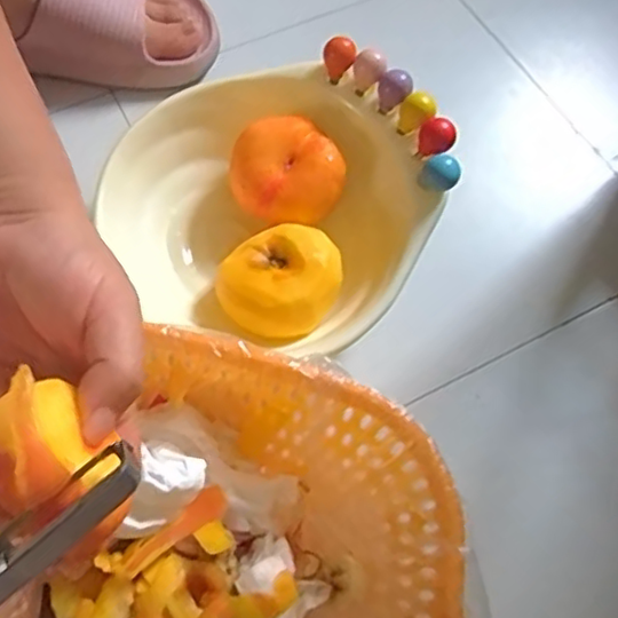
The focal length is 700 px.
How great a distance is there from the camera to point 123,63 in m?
0.487

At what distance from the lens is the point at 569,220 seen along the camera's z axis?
0.548 meters

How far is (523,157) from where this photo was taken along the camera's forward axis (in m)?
0.557

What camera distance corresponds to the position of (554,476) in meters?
0.449

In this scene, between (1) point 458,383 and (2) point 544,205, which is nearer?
(1) point 458,383

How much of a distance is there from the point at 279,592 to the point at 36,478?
0.564 feet

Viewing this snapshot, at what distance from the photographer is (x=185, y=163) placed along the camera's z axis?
1.480 ft

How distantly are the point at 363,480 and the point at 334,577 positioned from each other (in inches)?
1.99

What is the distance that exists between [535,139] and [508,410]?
0.219m

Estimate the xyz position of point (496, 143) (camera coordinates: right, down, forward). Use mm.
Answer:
(145, -132, 565)

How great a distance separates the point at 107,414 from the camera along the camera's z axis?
246 millimetres

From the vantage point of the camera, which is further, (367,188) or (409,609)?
(367,188)

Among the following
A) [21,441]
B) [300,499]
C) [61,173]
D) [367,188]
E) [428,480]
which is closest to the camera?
[21,441]

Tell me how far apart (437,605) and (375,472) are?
72 millimetres

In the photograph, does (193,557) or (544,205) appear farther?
(544,205)

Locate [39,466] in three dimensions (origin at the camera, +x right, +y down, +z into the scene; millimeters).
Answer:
(-83, 48, 215)

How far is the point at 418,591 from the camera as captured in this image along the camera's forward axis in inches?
13.64

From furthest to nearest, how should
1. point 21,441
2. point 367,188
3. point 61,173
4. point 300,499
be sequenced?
point 367,188, point 300,499, point 61,173, point 21,441

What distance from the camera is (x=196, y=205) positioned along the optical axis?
452mm

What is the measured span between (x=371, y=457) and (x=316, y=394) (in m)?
0.047

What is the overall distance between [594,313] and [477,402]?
0.339 ft

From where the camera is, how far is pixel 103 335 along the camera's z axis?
251 millimetres

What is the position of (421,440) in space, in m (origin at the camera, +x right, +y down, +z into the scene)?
(0.050, 0.058, 0.343)
